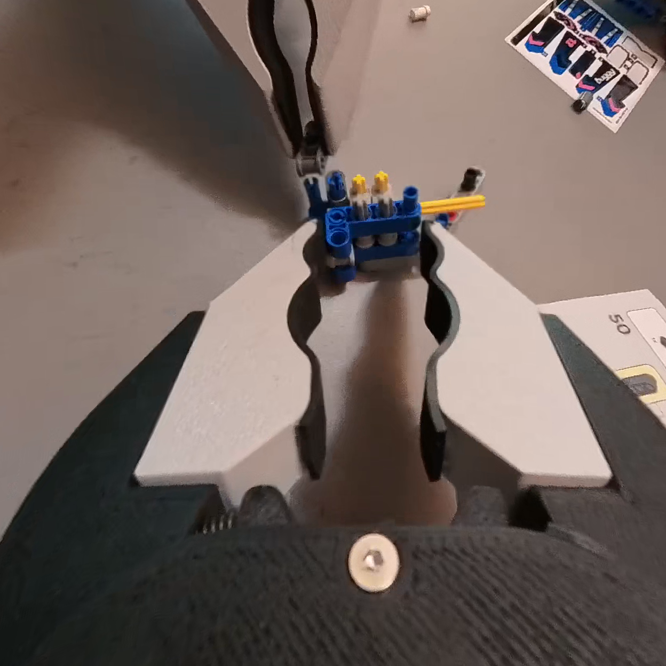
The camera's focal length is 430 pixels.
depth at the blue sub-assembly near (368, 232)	13.7 cm.
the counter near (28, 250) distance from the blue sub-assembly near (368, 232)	11.0 cm.
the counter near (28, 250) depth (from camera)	14.6 cm.
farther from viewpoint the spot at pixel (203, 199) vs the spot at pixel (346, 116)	The spot at pixel (203, 199).
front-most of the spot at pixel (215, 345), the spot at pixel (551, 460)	The spot at pixel (551, 460).
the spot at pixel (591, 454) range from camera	6.6 cm.
